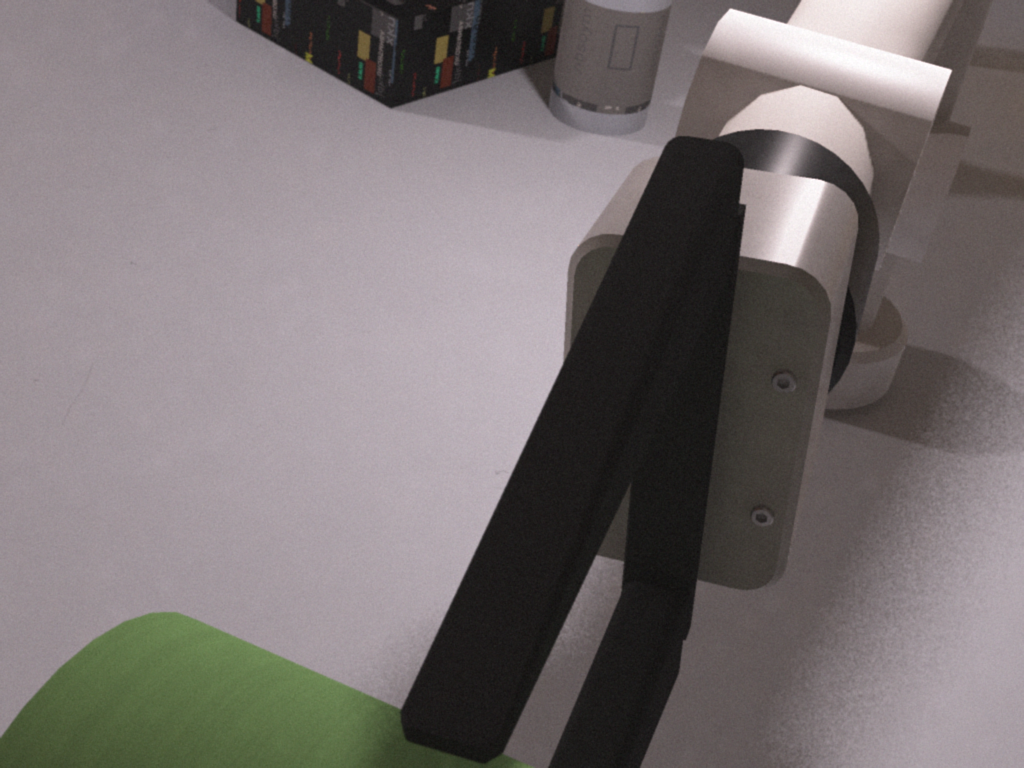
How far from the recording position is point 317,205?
711 mm

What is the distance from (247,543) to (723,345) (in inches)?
11.66

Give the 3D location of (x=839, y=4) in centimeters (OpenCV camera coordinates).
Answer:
(10.4, -12.1, 40.8)

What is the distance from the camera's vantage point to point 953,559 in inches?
21.51

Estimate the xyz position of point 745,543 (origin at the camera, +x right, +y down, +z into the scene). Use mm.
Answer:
(51, 35, 278)

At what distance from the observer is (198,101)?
2.602ft

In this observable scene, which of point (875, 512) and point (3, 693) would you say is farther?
point (875, 512)

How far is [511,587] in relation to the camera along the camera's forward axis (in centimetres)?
15.9

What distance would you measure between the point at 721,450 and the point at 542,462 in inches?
4.02

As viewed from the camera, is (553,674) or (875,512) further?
(875,512)

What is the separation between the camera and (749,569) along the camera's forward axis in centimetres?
28.1

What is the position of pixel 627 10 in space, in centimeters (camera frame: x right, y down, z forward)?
(7.1, -22.8, 78.3)

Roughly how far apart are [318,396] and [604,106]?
338mm

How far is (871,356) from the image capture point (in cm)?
60.3

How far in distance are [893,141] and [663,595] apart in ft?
0.535

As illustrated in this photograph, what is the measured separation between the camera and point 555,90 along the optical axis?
83.8 cm

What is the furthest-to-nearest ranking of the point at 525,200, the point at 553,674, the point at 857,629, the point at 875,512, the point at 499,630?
the point at 525,200 > the point at 875,512 > the point at 857,629 > the point at 553,674 > the point at 499,630

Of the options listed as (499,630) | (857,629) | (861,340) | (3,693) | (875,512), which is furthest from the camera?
(861,340)

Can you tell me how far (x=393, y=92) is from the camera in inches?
32.06

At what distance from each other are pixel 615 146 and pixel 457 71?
120mm

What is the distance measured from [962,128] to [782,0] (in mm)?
571

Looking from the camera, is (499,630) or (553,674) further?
(553,674)

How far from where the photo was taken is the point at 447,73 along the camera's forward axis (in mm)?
844
